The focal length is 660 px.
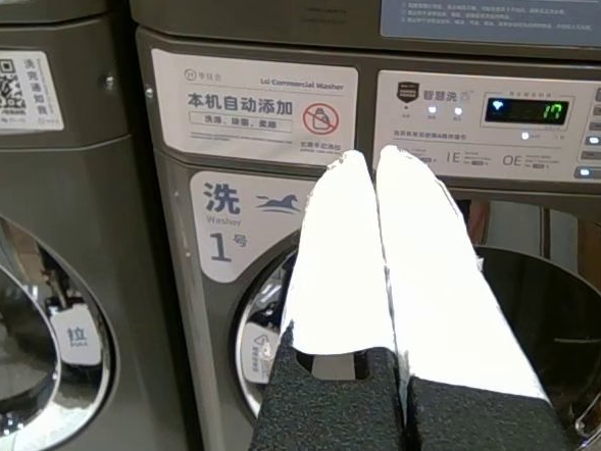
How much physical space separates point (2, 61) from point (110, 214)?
199 millimetres

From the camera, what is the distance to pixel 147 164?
29.15 inches

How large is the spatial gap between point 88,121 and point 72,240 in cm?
15.7

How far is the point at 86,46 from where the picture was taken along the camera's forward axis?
627mm

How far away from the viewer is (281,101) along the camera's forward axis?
598 millimetres

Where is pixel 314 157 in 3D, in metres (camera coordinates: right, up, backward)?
(0.013, 0.065, -0.628)

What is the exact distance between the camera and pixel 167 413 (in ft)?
3.24

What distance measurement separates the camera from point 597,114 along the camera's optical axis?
563 millimetres

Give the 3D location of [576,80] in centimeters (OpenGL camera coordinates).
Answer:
(22.8, 12.1, -54.4)

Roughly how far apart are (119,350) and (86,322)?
2.52 inches

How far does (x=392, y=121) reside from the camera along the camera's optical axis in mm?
591

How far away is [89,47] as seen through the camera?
0.63 meters

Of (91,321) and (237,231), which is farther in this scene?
(91,321)

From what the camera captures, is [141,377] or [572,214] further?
[141,377]

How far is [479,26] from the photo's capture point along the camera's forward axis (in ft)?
1.71

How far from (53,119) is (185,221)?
0.547 ft

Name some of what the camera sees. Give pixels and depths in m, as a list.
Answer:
- washer door (581, 318): 0.746 m

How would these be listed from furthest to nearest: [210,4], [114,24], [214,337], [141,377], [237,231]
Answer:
[141,377] > [214,337] > [237,231] > [114,24] > [210,4]
